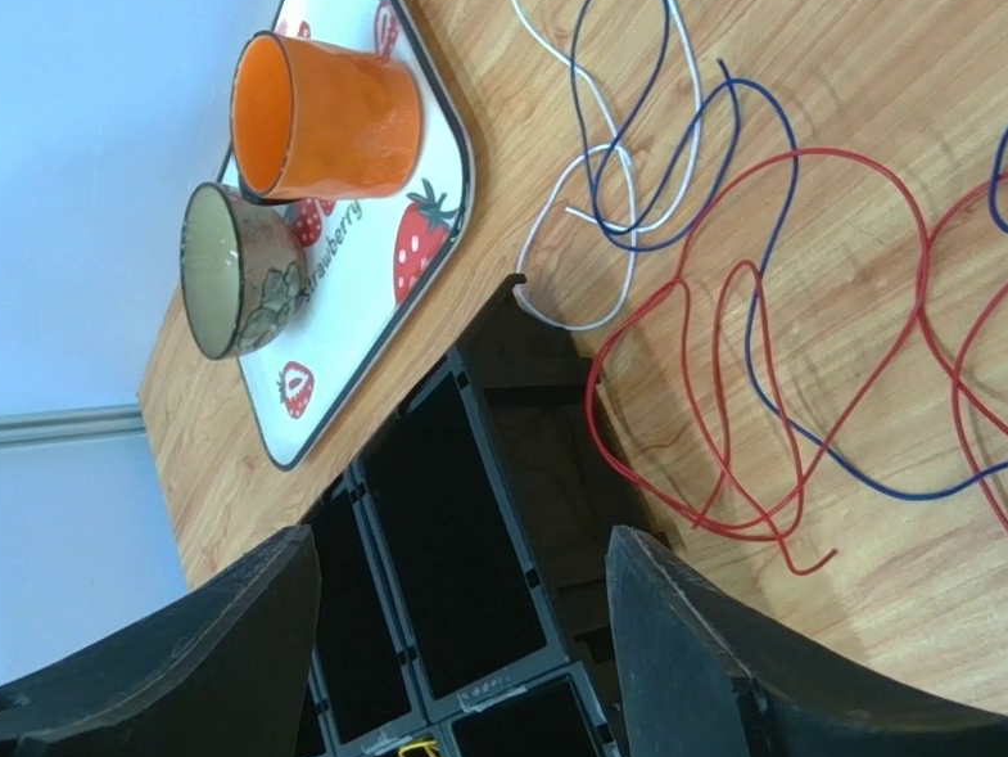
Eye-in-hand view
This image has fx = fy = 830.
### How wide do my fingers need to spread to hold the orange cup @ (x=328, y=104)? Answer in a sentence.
The estimated width of the orange cup @ (x=328, y=104) is 0.082 m.

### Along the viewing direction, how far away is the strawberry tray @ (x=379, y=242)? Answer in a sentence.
The scene depth at the strawberry tray @ (x=379, y=242) is 0.539 m.

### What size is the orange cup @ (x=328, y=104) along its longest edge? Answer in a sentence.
From one end to the other, the orange cup @ (x=328, y=104) is roughly 0.116 m.

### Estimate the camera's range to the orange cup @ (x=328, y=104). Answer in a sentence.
The range from the camera to the orange cup @ (x=328, y=104) is 0.442 m.

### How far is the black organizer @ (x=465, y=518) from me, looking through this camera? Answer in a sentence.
The z-distance from the camera to the black organizer @ (x=465, y=518) is 0.454 m.

